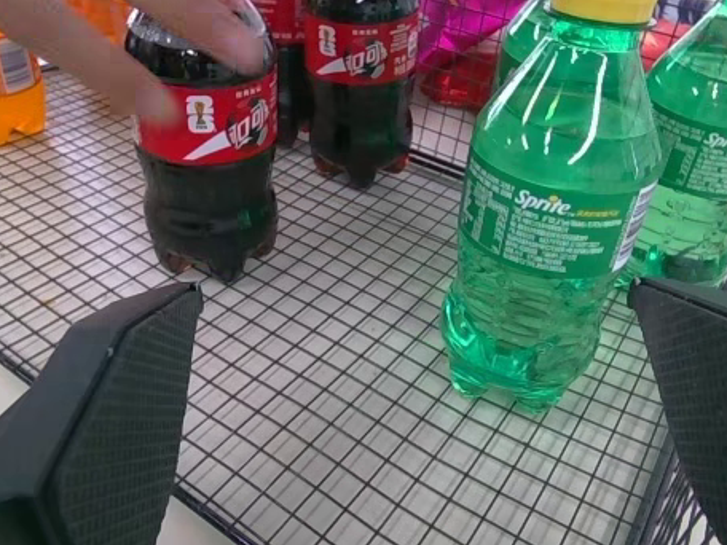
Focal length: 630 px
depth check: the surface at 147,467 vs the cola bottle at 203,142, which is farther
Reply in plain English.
Ranking the surface at 147,467 and the cola bottle at 203,142 by depth, the farther comes out as the cola bottle at 203,142.

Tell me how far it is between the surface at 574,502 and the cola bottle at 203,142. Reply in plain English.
In the real scene, the surface at 574,502 and the cola bottle at 203,142 are separated by 20.2 cm, point to point.

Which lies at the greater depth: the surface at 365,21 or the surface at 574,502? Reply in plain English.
As for the surface at 365,21 and the surface at 574,502, the farther away is the surface at 365,21.

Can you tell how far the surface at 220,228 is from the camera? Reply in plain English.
In this image, the depth of the surface at 220,228 is roughly 29.3 cm.

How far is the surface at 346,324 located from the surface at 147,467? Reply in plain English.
The surface at 147,467 lies at a distance from the surface at 346,324 of about 21.6 cm.

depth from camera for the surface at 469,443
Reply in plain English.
The estimated depth of the surface at 469,443 from the camera is 24.6 cm.

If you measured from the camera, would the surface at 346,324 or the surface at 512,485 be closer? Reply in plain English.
Looking at the surface at 346,324 and the surface at 512,485, the camera sits closer to the surface at 512,485.

